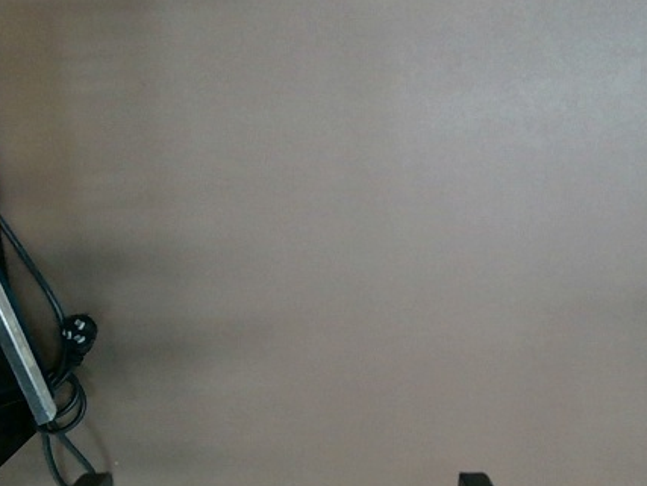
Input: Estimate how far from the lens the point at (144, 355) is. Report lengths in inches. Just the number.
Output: 24.3
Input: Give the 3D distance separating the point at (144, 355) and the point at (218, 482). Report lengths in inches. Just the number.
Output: 6.5
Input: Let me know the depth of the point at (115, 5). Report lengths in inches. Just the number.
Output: 22.2
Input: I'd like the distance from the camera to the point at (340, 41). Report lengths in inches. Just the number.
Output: 22.1
